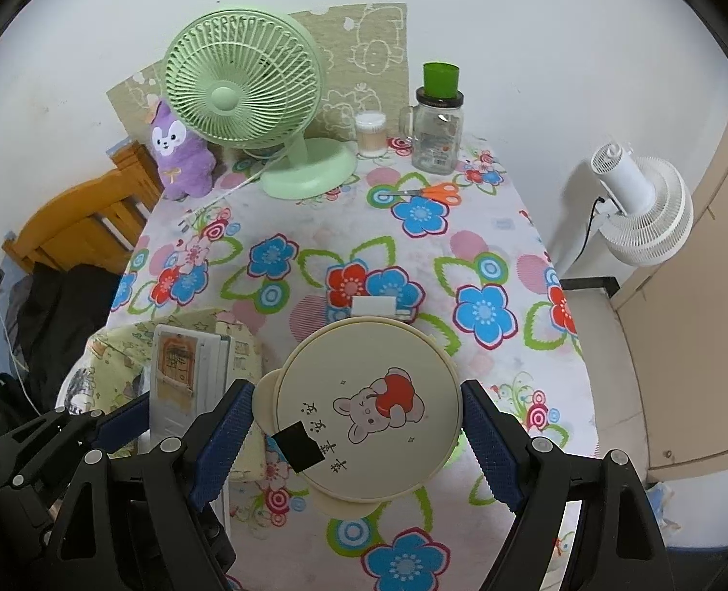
Given point [308, 557] and point [441, 443], return the one closer to the camera.
point [441, 443]

If I'm looking through this camera, how far away is point [527, 340]? In centimetres, please. No need to be exact. Leave out the unit.
31

Find the depth of point [288, 114]. In centimetres, please. No need to be exact. Leave out the unit.
30

How far into the scene is point [161, 284], counting from the camera? In centimetres, please. No need to be exact. Leave out the unit.
40

What distance separates point [571, 122] from the camera? In centimetres, please. No need to be exact. Leave out the unit.
47

How much distance separates the camera from point [309, 507]? In centimetres, please. No need to be exact. Leave out the unit.
24

